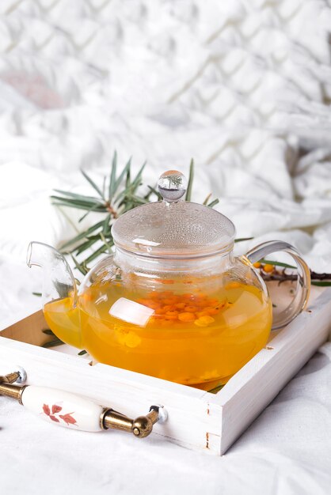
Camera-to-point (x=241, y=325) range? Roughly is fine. about 76 centimetres
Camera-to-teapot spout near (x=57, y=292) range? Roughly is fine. about 80 centimetres
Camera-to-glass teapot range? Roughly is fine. about 76 centimetres
